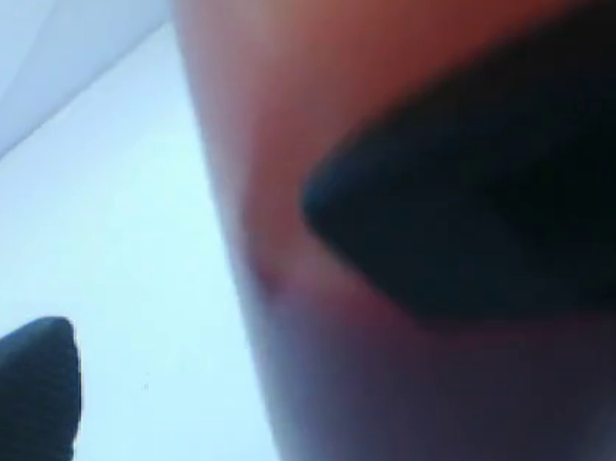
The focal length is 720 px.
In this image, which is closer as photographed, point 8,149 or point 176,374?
point 176,374

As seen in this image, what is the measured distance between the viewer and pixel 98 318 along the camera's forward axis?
0.279m

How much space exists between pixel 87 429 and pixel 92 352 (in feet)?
0.102

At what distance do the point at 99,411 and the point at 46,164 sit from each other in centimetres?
16.7

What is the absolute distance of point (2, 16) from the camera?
37.6cm

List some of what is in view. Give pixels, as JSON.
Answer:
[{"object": "bottle", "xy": [336, 25]}]

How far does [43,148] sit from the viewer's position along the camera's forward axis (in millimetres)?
386

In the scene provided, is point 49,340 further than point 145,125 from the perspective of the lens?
No

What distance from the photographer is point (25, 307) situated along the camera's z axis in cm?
30.3

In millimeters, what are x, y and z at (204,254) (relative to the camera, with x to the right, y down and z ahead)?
(-39, 9, 275)

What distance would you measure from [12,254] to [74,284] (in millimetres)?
52

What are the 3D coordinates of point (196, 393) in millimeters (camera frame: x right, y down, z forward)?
(-34, 51, 233)

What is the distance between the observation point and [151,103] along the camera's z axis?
36.7cm

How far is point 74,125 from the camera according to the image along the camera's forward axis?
0.387m

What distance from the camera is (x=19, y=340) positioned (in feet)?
0.320

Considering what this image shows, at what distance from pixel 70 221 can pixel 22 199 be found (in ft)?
0.146

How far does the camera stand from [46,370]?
0.330ft

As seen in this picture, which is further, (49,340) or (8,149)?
(8,149)
